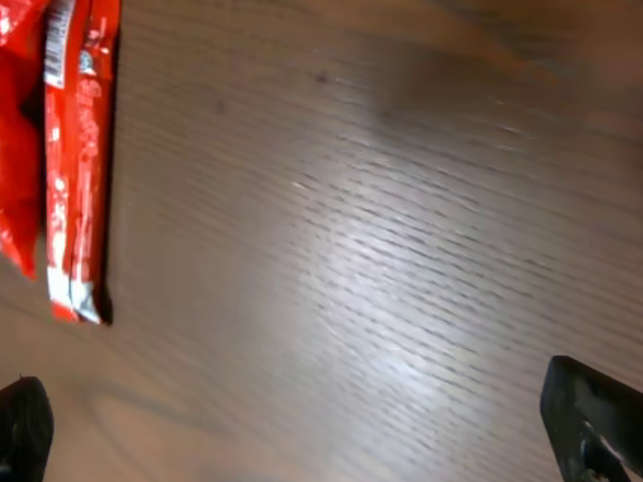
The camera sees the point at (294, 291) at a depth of 18.0 centimeters.
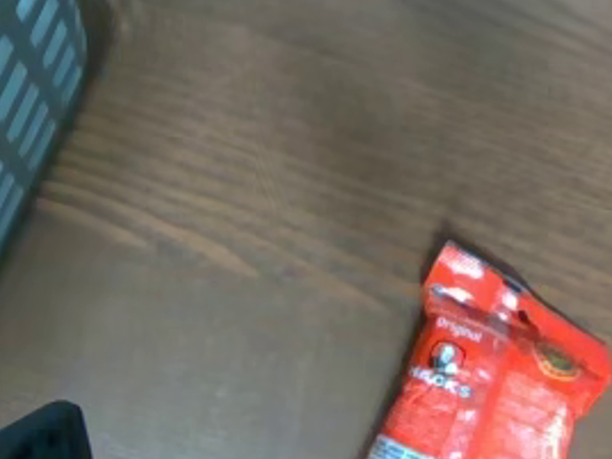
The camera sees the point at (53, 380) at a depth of 40.8 centimeters.
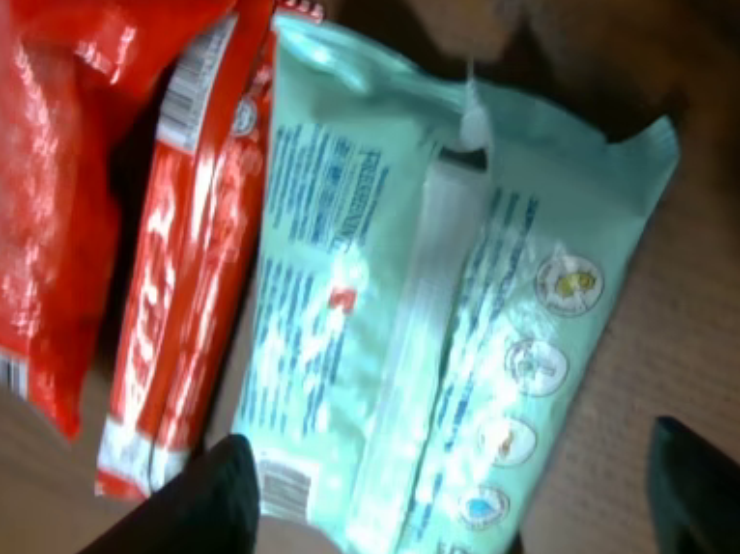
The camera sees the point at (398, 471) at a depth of 13.9 centimeters.
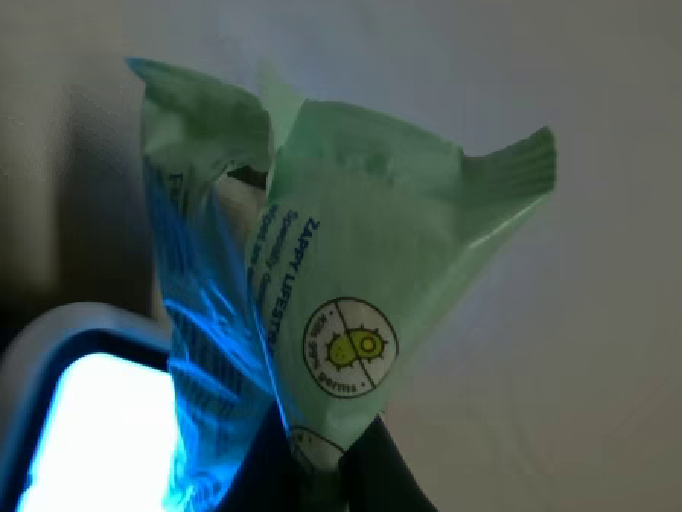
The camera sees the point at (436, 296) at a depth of 7.8 centimeters.
